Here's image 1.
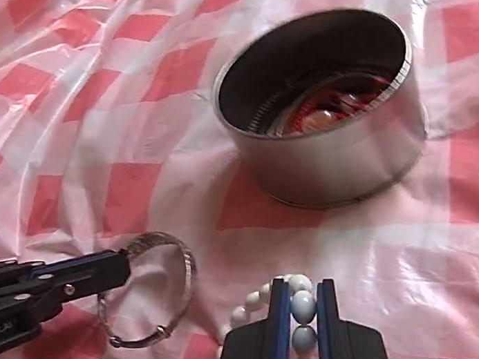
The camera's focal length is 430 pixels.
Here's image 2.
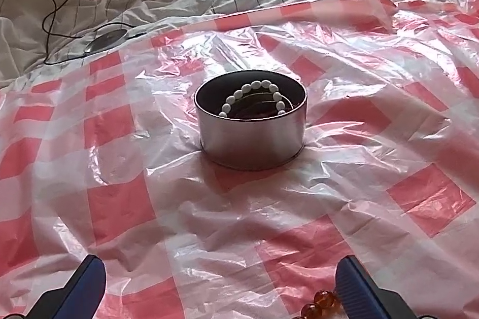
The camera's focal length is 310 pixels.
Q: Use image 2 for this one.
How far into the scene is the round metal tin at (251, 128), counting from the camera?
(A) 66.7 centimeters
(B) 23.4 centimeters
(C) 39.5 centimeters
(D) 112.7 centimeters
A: B
